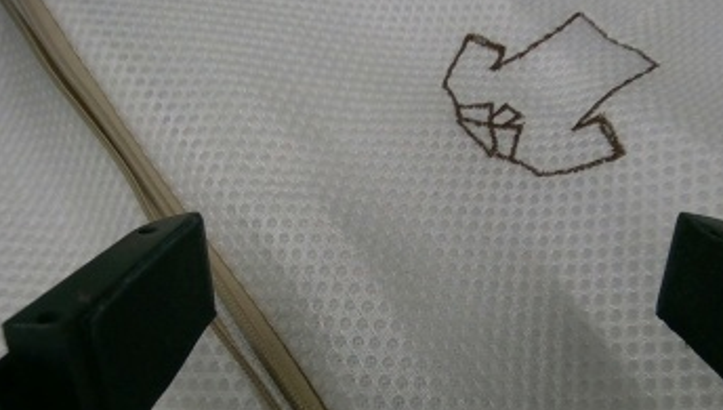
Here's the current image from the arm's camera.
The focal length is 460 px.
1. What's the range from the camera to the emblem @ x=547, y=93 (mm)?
146
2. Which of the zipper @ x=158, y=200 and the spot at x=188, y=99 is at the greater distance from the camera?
spot at x=188, y=99
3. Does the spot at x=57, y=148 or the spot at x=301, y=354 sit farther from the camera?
spot at x=57, y=148
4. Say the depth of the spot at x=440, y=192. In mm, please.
135
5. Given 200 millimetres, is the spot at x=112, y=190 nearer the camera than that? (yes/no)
Yes.
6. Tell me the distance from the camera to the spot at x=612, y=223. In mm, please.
125
